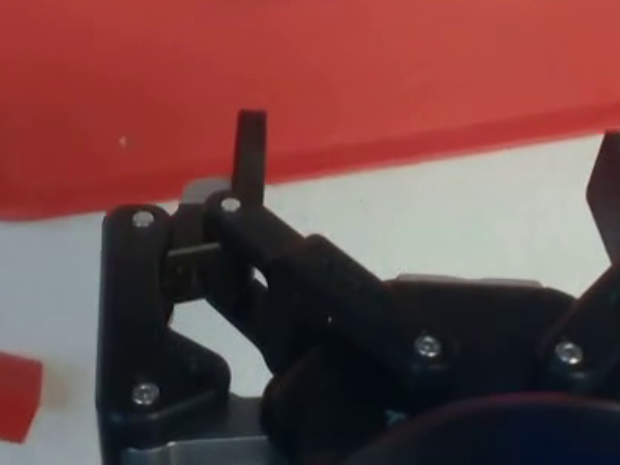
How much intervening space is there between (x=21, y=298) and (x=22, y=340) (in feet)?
0.078

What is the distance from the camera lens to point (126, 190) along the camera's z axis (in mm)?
421

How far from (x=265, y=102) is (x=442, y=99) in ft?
0.264

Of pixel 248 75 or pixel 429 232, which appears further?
pixel 429 232

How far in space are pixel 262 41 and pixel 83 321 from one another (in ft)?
0.525

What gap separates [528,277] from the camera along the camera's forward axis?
0.491 meters

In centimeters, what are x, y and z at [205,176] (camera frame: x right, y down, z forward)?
(-4.7, -2.5, 42.8)

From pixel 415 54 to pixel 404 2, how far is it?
24 millimetres

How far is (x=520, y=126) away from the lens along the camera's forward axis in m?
0.443

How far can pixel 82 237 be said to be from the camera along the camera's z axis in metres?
0.433

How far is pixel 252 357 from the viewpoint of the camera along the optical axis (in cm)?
48.5

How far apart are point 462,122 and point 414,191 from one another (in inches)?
1.56

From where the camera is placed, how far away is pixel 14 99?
1.297ft

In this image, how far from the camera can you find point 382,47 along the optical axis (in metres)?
0.414

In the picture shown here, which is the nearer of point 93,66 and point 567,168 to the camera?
point 93,66

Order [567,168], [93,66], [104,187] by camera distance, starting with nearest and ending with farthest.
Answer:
1. [93,66]
2. [104,187]
3. [567,168]

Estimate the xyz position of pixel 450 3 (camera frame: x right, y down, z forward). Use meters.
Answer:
(0.059, -0.097, 0.410)

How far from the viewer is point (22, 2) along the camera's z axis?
14.84 inches

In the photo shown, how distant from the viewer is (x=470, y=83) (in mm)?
431

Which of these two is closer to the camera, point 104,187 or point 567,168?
point 104,187

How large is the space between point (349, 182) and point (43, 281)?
0.150m

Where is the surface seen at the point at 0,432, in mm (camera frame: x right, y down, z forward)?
(-144, 94, 441)

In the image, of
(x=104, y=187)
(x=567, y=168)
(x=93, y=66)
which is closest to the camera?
(x=93, y=66)
